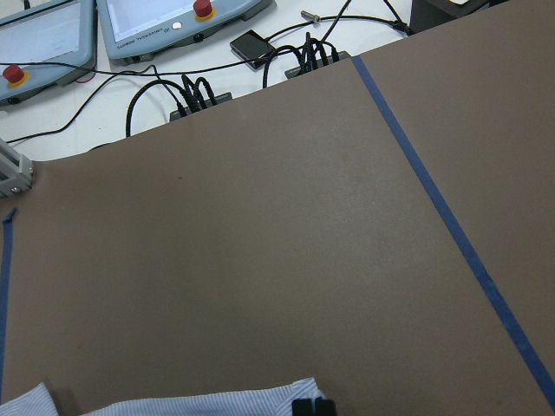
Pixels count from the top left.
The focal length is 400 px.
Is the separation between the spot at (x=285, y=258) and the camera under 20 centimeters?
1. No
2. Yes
1. No
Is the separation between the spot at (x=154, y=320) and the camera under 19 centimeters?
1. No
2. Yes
1. No
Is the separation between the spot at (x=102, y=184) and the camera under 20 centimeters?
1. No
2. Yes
1. No
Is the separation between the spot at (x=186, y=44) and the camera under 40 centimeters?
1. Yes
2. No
2. No
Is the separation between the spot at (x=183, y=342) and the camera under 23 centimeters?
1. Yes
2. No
2. No
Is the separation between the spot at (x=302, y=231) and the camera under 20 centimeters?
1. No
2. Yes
1. No
